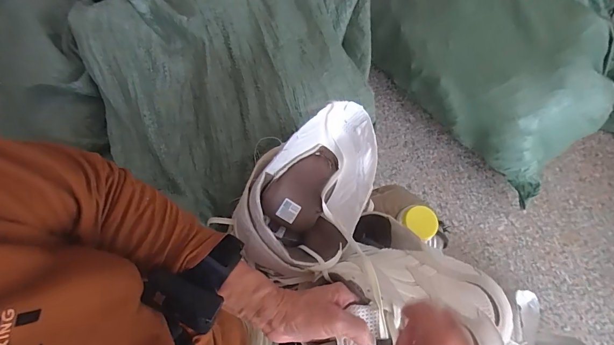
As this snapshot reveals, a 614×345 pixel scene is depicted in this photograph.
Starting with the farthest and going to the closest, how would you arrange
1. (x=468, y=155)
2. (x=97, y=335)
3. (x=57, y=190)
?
(x=468, y=155) → (x=57, y=190) → (x=97, y=335)

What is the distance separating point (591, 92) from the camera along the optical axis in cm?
79.5

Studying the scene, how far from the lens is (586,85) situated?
78.6 centimetres

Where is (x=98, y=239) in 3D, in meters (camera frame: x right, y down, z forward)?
(-0.193, 0.062, 0.319)

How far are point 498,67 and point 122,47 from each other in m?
0.780

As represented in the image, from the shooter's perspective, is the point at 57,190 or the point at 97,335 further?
the point at 57,190

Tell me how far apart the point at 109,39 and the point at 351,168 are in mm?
358

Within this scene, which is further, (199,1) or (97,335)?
(199,1)

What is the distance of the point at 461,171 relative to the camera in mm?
1032

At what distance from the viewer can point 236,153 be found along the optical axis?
1.676 feet

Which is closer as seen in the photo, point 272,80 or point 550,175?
point 272,80

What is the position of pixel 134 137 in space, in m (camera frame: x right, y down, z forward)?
(-0.228, -0.046, 0.456)

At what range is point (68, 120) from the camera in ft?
1.596

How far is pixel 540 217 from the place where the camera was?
1000 millimetres

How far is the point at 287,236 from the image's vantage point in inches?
18.96

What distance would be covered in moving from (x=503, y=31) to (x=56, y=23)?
2.923ft

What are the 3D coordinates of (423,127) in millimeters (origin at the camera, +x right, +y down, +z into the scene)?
(363, -141, 1071)

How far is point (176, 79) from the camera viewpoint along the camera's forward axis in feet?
1.654

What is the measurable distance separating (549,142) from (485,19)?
0.341 meters

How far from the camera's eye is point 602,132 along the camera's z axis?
3.614 feet

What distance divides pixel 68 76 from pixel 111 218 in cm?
25.8

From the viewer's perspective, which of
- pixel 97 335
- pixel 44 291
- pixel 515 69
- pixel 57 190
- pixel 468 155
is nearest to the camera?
pixel 44 291

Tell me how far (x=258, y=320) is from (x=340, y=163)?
218 millimetres
